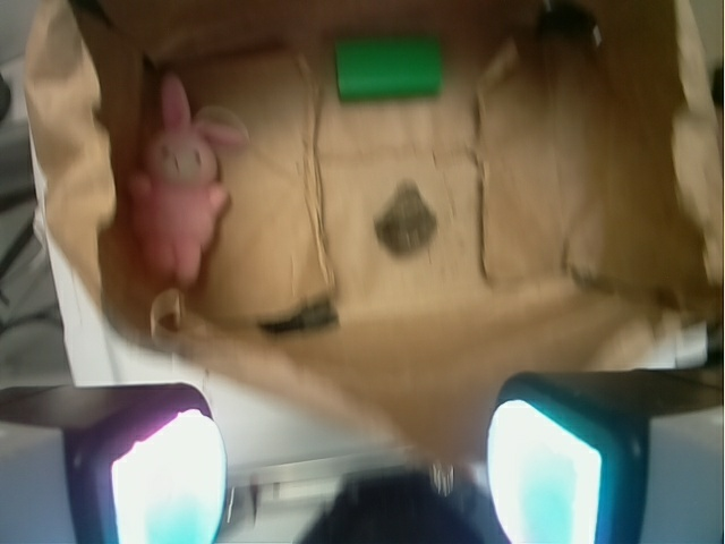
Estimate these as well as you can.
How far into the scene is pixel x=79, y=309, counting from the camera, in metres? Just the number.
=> 0.228
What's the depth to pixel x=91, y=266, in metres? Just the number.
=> 0.128
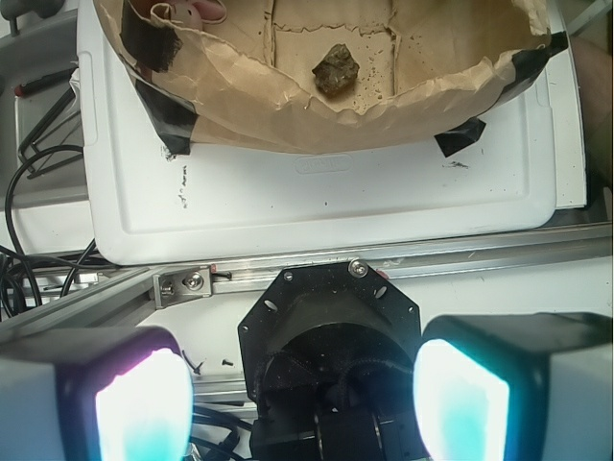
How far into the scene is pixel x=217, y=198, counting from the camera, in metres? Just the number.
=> 0.271
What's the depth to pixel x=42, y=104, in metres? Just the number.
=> 0.377
